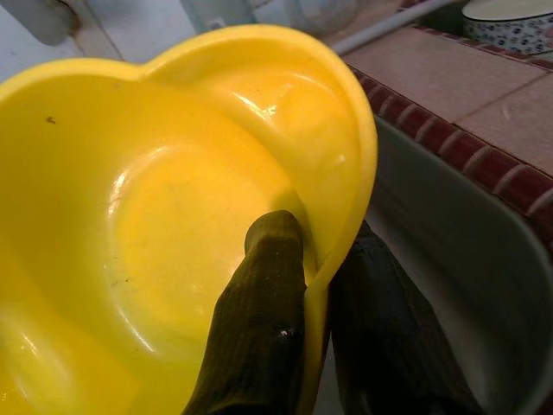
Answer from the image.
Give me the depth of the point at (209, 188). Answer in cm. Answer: Looks like 11.9 cm.
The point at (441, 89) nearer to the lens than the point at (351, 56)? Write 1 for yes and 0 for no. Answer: 1
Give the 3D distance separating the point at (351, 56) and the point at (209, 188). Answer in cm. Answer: Around 22.3 cm.
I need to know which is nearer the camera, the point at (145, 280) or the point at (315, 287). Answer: The point at (315, 287), by the look of it.
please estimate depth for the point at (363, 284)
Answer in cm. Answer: 6.2 cm from the camera.
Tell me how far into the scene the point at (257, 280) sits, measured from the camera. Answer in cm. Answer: I'd estimate 6.2 cm.
